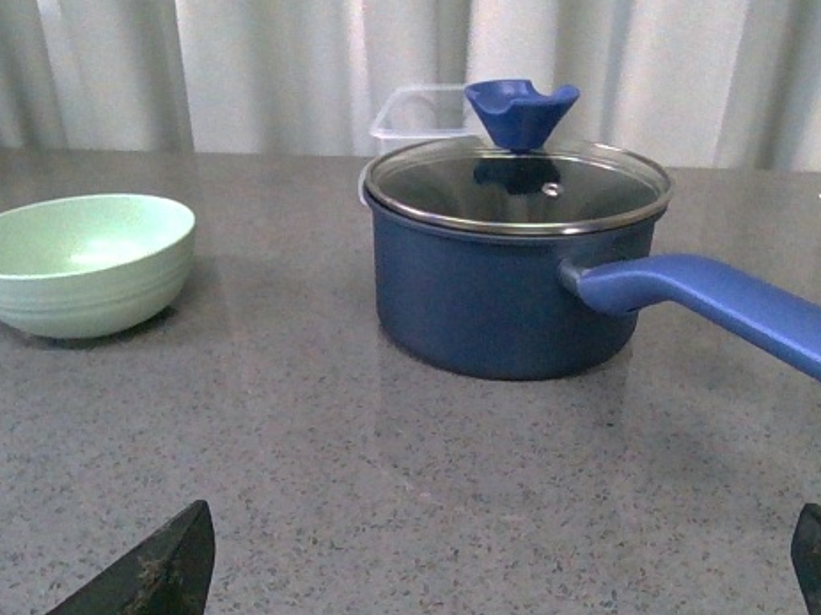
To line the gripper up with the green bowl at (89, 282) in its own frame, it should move 19.2 centimeters to the left and 8.1 centimeters down.
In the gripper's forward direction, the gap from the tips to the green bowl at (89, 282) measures 27.0 centimeters.
